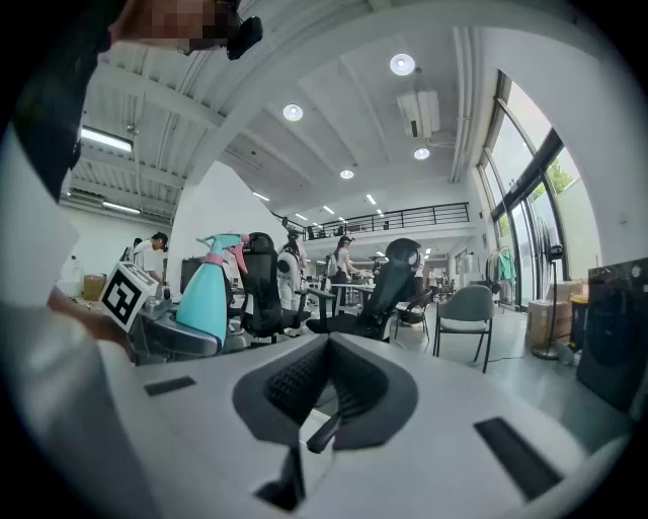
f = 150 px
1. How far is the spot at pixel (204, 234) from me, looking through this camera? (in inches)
Approximately 98 inches.
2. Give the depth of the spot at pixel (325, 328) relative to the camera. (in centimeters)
Approximately 110 centimeters.
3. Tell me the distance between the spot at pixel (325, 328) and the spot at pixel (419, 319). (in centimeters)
Approximately 234 centimeters.
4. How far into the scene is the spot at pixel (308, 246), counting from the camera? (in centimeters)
Approximately 704 centimeters.
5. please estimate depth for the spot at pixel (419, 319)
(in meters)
Approximately 2.53 meters.
